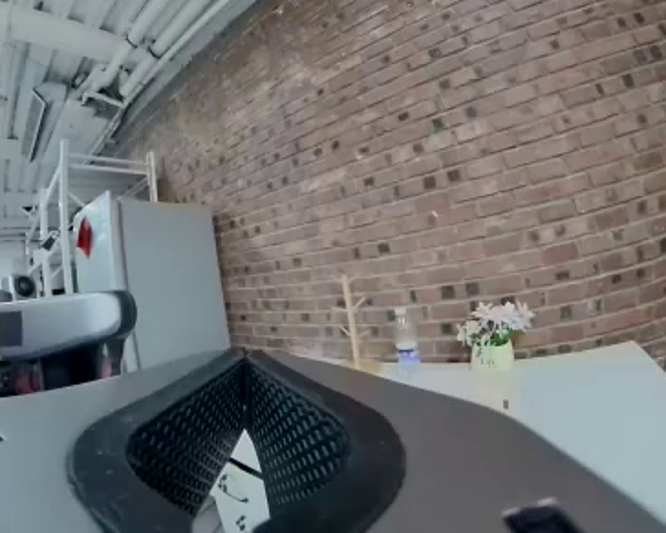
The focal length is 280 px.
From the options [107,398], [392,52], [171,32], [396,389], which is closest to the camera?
[107,398]

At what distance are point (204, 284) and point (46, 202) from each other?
5.159ft

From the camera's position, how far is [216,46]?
1178 millimetres

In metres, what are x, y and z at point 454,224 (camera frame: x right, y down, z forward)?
(0.390, -0.123, 0.891)

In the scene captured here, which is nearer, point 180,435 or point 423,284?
point 180,435

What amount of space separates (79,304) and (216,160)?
4.596 feet

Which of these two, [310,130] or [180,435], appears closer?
[180,435]

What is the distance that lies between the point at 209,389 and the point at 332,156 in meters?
1.053

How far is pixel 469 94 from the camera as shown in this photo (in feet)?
2.596

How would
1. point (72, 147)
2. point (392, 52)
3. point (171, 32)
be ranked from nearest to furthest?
point (392, 52) → point (171, 32) → point (72, 147)

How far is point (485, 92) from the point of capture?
77.0 centimetres

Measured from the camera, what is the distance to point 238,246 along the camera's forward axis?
1.291 metres

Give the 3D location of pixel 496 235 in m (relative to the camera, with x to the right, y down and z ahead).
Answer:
(0.505, -0.079, 0.843)

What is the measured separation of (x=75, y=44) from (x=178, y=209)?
1336 millimetres

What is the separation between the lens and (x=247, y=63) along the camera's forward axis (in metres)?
1.112

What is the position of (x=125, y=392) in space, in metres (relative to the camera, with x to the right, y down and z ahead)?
(-0.054, 0.038, 0.060)

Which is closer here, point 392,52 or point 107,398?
point 107,398

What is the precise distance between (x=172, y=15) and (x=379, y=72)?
1.208 m

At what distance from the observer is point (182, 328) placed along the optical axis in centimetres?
105.5

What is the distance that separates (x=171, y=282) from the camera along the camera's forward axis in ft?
3.333

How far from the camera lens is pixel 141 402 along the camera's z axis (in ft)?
0.193

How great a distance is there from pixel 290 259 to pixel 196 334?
1.760 ft

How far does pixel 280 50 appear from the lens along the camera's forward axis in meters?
1.027
